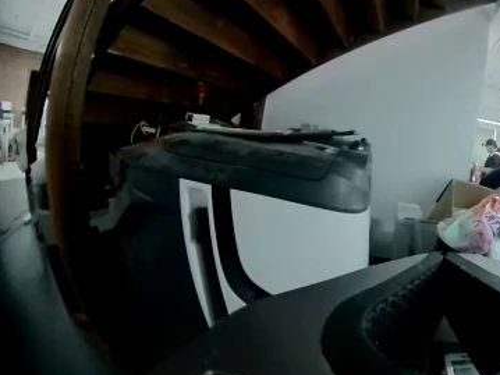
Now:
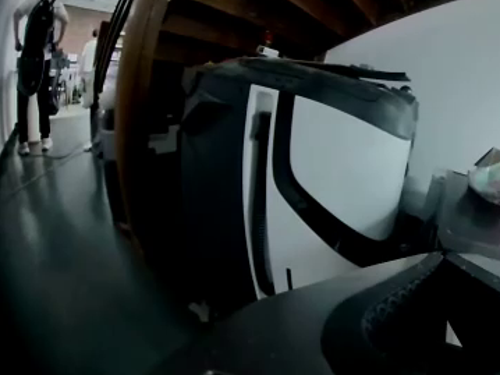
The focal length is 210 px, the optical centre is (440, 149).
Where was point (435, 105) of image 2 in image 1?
[387, 138]
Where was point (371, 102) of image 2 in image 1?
[318, 181]
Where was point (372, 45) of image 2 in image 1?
[314, 87]
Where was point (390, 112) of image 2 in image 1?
[341, 186]
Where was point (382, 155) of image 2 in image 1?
[339, 233]
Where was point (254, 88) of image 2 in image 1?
[183, 183]
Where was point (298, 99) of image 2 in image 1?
[234, 193]
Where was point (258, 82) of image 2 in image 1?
[187, 176]
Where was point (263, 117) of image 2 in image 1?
[201, 215]
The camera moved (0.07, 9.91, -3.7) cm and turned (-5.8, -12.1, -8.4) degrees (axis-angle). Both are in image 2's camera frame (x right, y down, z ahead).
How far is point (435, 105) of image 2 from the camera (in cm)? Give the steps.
Match in image 1: (387, 138)
Lens distortion: small
Corrected for the turn = (387, 138) rotated by (5.8, 12.1, 8.4) degrees = (436, 113)
Shift in y = 113 - 105 = 8 px, too small to triangulate
Estimated depth: about 167.1 cm
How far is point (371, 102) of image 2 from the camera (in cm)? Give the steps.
Match in image 1: (318, 181)
Lens distortion: too large to triangulate
Estimated depth: about 45.2 cm
